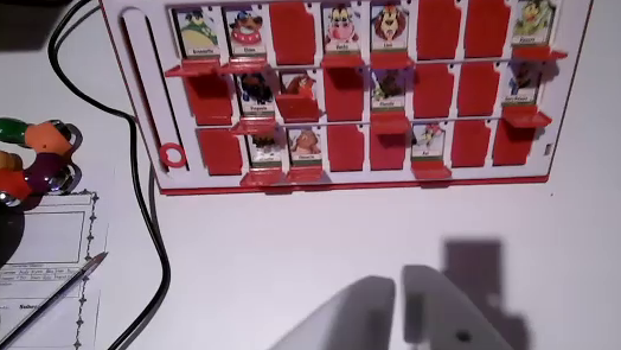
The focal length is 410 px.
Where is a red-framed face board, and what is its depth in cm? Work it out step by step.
Pixel: (280, 77)
Edges: (125, 77), (571, 77)
Apparent size = 571 - 125 = 446 px
Actual size ≈ 30.1 cm
Distance from the camera = focal length * actual size / apparent size = 410 * 30.1 / 446 = 27.7 cm
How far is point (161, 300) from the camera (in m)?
0.316
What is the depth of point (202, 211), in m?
0.333
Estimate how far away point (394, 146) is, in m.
0.311
